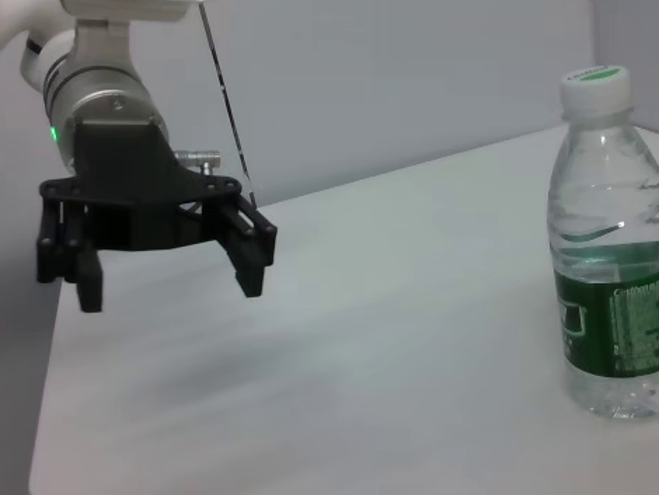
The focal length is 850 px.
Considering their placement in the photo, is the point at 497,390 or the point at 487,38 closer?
the point at 497,390

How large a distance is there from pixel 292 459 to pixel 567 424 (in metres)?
0.148

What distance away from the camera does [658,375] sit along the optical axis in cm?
42.3

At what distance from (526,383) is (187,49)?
517mm

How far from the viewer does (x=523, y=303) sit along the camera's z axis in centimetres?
57.7

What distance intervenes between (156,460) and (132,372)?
0.119 metres

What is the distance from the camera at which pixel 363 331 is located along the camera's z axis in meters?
0.587

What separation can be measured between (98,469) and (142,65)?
1.505 feet

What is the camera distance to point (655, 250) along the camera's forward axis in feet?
1.311

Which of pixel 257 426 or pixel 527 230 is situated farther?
pixel 527 230

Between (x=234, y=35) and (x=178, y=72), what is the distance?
0.066 m

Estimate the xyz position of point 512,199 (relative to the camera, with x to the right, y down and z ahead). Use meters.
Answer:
(0.166, -0.043, 0.762)

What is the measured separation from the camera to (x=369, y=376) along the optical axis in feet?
1.740

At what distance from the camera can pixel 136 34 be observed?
83.1cm

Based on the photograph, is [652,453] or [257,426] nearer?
[652,453]

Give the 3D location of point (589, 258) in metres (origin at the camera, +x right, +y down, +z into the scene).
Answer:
(0.126, 0.005, 0.407)

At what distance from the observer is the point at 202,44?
84.7 centimetres

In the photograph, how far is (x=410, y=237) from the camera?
72.7 cm

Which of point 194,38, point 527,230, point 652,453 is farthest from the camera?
point 194,38

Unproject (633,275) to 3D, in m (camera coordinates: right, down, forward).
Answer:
(0.145, 0.013, 0.402)

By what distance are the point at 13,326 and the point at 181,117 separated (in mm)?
273

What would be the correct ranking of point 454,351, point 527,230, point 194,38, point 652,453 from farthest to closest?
point 194,38 → point 527,230 → point 454,351 → point 652,453

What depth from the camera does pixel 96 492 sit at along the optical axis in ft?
1.579
